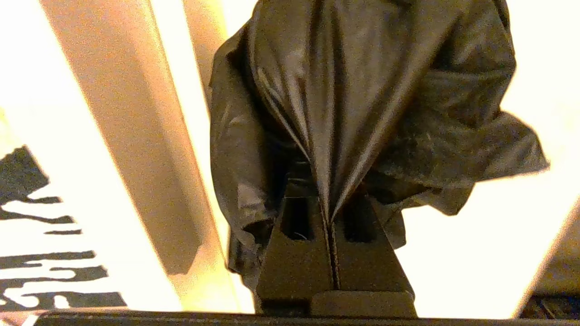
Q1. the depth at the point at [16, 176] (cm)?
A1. 55.4

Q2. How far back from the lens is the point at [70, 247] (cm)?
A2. 65.9

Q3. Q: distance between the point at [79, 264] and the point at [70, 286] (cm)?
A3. 9.8

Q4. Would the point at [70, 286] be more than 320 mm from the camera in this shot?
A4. Yes.

